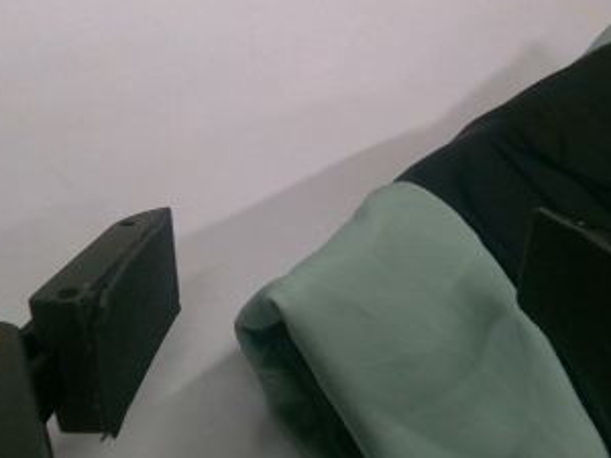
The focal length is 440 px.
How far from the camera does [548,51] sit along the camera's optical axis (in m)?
0.308

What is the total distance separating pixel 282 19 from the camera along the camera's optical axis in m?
0.202

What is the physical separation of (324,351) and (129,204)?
81 millimetres

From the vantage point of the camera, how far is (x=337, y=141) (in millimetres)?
180

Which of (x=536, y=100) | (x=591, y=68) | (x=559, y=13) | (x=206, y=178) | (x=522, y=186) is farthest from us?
(x=559, y=13)

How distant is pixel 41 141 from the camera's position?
12.9cm

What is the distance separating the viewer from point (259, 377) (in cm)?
11.7

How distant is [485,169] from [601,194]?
0.055 m

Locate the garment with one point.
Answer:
[422, 328]

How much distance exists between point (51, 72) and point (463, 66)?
0.208 meters

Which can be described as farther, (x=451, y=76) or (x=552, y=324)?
(x=451, y=76)

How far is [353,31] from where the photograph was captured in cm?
22.1

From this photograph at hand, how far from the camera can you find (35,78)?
137 millimetres

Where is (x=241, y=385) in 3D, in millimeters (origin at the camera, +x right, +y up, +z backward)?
(-18, -44, -123)

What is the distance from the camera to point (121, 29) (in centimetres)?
16.0

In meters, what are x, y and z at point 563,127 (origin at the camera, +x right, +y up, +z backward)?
(0.117, 0.046, -0.200)

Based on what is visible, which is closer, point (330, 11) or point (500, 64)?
point (330, 11)

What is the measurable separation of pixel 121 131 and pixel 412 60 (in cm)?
15.7
